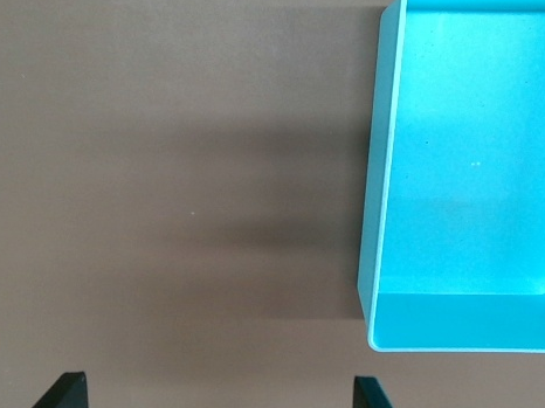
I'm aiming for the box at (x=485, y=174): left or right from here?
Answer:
right
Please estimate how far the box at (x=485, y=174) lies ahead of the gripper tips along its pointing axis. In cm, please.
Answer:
about 31.9 centimeters
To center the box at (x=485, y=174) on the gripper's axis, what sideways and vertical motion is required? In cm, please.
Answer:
right 25.8 centimeters and up 7.4 centimeters
